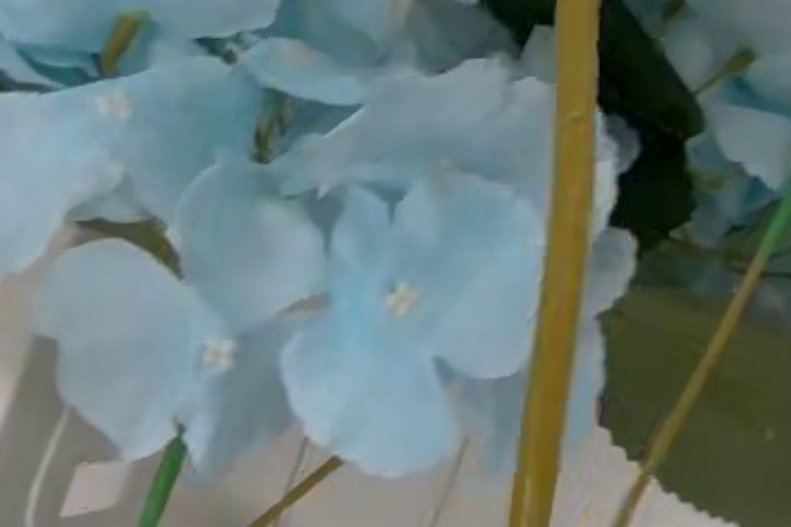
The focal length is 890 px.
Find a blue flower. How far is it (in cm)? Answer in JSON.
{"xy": [456, 271], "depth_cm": 14.9}
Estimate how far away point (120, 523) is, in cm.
25.8
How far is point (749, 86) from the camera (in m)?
0.21
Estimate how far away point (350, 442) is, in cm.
14.9
